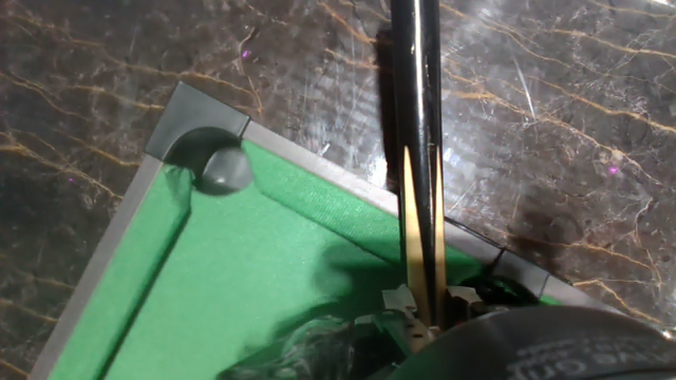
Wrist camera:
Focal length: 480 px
How far off is pixel (56, 90) from pixel (239, 200) in centimeters? Round it.
Answer: 16
distance camera pixel (44, 187)
Answer in centimeters. Round it.
Answer: 31
How far does pixel (560, 157) lie from the point of view of this shot in centimeters? Round it.
Answer: 28
Check which of pixel (382, 124) and pixel (239, 200) is farther from the camera.
Answer: pixel (382, 124)
Camera-wise, pixel (311, 238) or pixel (56, 90), which is closer?
Answer: pixel (311, 238)
